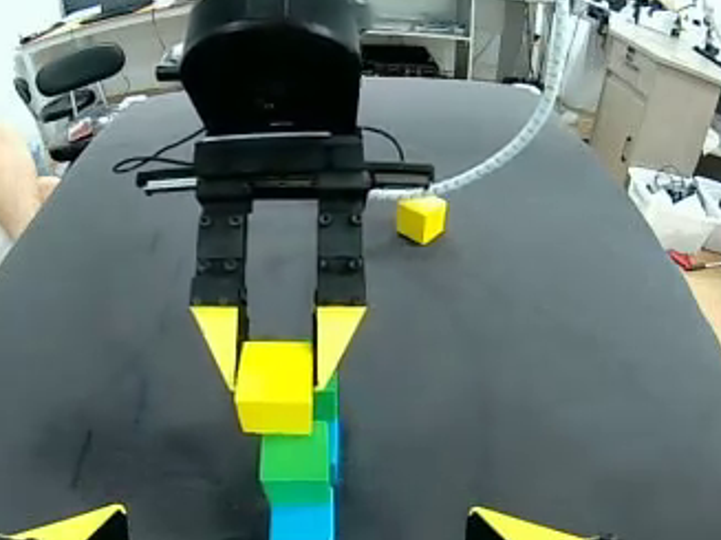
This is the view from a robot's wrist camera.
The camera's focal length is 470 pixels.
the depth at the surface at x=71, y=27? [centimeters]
about 199.8 centimeters
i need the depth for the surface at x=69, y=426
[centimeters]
about 25.1 centimeters
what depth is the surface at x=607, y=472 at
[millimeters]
about 241 millimeters
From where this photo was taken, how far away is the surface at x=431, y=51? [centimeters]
about 274.9 centimeters
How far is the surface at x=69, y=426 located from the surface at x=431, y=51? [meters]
about 2.998 meters
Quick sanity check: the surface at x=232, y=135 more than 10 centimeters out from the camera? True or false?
true
